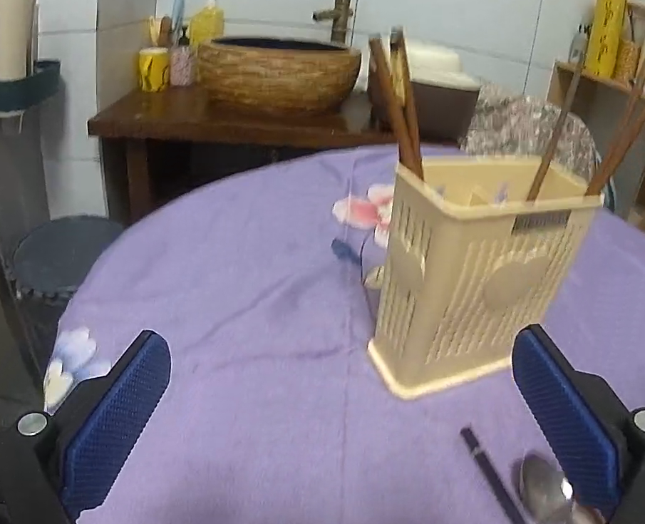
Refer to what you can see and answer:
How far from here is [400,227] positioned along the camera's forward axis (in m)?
0.270

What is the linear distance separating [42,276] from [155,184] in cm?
33.7

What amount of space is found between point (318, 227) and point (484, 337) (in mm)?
246

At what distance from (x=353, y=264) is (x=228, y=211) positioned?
167 mm

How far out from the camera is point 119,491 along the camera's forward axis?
0.212 m

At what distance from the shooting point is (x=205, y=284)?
15.17 inches

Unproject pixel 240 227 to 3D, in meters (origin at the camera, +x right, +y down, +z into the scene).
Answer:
(-0.090, -0.036, 0.472)

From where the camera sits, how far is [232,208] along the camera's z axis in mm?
505

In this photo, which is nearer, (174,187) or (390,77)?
(390,77)

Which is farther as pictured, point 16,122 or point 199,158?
point 199,158

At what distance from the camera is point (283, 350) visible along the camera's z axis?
1.085ft

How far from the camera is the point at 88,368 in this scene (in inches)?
11.13

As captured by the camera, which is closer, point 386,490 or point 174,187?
point 386,490

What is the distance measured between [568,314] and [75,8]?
1.017 m

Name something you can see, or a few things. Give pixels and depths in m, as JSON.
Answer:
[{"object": "woven basin", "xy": [280, 76], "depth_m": 0.799}, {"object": "purple flowered tablecloth", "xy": [269, 335], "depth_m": 0.343}, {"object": "beige perforated utensil holder", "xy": [472, 278], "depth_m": 0.248}, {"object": "dark chopstick", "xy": [507, 503], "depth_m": 0.226}, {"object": "metal spoon", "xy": [543, 485], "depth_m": 0.221}]

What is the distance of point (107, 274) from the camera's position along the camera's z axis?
37.4 cm

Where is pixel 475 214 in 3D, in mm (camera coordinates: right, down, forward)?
(79, -23, 215)

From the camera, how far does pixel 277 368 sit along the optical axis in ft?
1.034
